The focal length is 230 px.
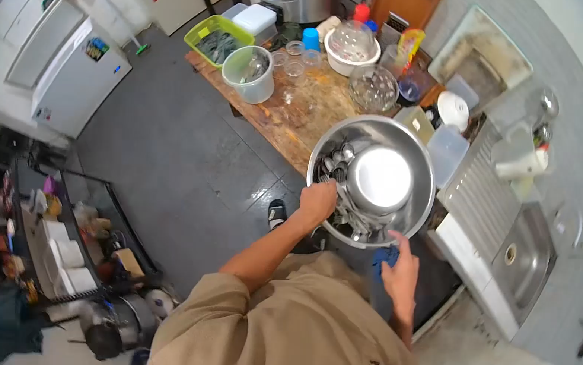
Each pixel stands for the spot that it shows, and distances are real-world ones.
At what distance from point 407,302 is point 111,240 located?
71.26 inches

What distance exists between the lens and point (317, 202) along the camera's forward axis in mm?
540

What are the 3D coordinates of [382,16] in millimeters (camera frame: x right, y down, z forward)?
(369, -680, 697)

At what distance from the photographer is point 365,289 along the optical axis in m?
0.528

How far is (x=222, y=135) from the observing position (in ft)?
5.329

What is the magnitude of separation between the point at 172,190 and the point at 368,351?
1651 millimetres

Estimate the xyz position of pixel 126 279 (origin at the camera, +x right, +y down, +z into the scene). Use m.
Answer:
(-1.029, 0.598, 1.053)

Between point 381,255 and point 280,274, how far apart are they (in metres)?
0.236

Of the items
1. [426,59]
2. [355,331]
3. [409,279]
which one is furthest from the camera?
[426,59]

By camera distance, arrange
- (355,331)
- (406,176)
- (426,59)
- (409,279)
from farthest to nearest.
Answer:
(426,59)
(406,176)
(409,279)
(355,331)

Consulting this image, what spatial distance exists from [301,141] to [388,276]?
533mm

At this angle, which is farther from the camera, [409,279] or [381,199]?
[381,199]

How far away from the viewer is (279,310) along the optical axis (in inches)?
10.19

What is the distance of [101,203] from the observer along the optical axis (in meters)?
1.468

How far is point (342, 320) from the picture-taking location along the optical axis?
29.1 centimetres

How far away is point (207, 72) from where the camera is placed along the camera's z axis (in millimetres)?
865

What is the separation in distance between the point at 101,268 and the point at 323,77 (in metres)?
1.559

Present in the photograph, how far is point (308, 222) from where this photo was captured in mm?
511

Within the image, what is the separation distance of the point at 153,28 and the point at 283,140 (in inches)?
101.76

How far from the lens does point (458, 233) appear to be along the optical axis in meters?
0.647

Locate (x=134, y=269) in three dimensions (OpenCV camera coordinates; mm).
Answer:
(-1022, 563, 1157)

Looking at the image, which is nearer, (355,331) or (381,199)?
(355,331)

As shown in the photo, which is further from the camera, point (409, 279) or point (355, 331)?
point (409, 279)
